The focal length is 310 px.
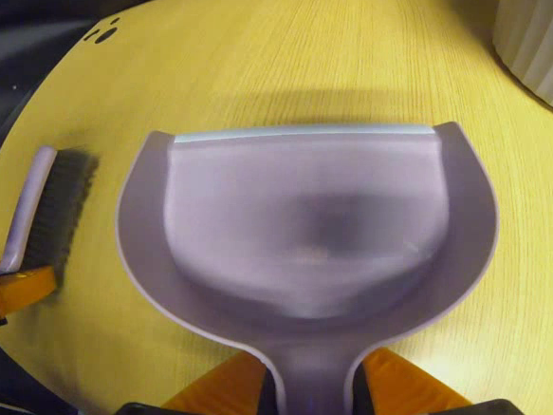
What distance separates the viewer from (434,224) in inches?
6.14

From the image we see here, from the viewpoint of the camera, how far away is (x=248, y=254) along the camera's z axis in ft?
0.555

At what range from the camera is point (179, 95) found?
27.2 centimetres

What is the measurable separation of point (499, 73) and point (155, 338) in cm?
37.7

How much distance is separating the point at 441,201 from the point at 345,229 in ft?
0.198

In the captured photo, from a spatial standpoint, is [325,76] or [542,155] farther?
[325,76]

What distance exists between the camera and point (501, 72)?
7.65 inches

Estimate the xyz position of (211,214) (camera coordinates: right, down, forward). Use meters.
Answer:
(-0.040, 0.004, 0.180)

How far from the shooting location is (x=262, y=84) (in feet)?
0.814

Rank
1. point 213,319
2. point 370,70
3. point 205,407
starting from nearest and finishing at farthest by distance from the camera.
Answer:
1. point 205,407
2. point 213,319
3. point 370,70

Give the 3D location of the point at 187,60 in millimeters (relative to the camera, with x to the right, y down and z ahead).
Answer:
(-105, -186, 295)

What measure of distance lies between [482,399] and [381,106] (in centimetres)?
24.3

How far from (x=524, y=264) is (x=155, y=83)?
0.384m

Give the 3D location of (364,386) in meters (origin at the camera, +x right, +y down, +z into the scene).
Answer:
(0.030, 0.075, 0.091)

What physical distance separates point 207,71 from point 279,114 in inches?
4.47

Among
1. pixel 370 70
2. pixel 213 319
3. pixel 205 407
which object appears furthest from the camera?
pixel 370 70

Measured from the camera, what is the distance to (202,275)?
0.546ft

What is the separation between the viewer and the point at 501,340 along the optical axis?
128 mm

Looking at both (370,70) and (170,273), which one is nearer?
(170,273)

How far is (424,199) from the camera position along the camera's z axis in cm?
16.1

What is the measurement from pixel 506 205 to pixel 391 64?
16.5 cm

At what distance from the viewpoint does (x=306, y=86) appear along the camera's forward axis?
0.771 ft

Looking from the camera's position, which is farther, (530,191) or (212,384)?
(530,191)
